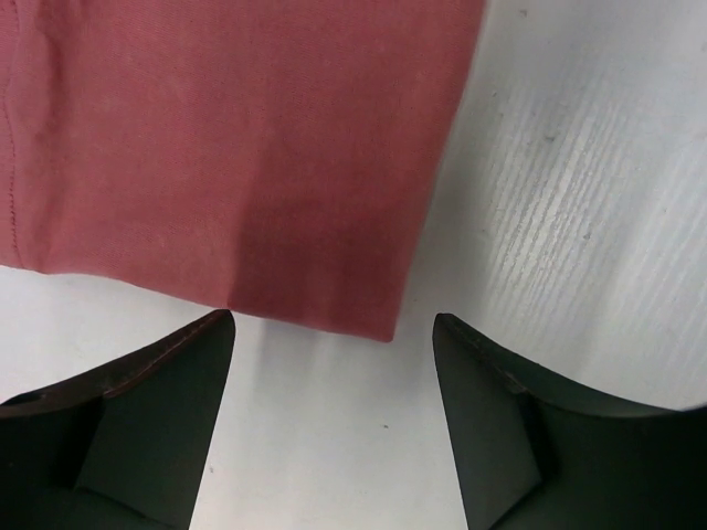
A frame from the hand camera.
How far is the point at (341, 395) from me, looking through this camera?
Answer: 18.5 centimeters
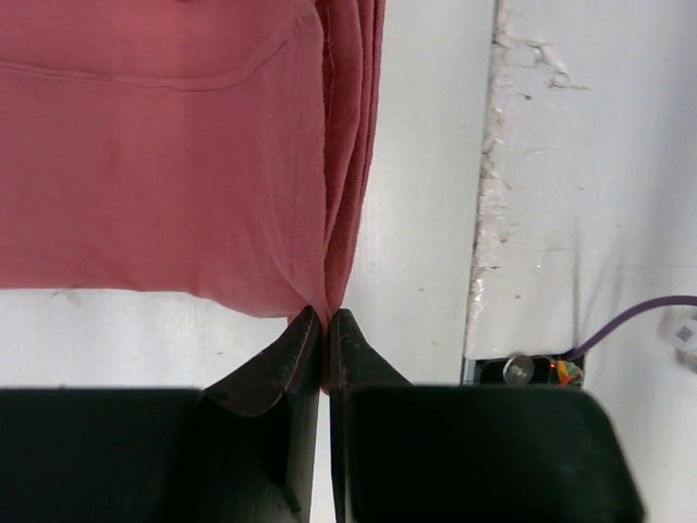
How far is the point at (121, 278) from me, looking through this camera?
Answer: 27.3 centimeters
